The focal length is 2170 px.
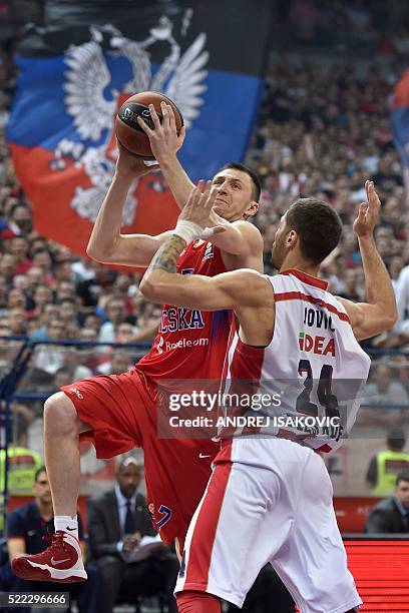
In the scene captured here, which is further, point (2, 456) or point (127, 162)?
point (2, 456)

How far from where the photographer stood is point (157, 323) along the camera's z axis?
20.1 metres

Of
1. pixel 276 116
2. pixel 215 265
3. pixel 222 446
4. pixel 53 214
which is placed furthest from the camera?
pixel 276 116

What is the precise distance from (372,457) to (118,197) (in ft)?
25.5

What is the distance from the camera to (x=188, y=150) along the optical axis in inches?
839

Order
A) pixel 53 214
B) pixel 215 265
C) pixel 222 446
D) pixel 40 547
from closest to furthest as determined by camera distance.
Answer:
pixel 222 446 → pixel 215 265 → pixel 40 547 → pixel 53 214

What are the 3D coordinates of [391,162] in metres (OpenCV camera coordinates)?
(3.33, -2.56, 38.66)

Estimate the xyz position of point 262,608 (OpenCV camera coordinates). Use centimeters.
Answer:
(42, 220, 1583)

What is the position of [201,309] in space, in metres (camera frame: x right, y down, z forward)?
(-0.01, 0.01, 8.71)

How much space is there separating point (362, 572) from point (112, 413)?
2297 mm

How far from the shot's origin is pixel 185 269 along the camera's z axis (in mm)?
11000

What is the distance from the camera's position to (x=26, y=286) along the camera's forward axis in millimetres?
22412

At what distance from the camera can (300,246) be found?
936 centimetres

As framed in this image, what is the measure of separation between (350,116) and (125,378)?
34.1m

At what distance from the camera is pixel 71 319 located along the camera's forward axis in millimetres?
20582

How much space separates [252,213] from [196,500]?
5.22 ft

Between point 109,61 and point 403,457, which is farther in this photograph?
point 109,61

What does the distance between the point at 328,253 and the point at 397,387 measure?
877cm

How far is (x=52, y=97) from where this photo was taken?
72.0 feet

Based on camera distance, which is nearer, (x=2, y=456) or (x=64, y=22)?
(x=2, y=456)

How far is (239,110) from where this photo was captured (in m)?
21.9

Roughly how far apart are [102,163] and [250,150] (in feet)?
59.2

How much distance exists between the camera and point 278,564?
28.8 feet
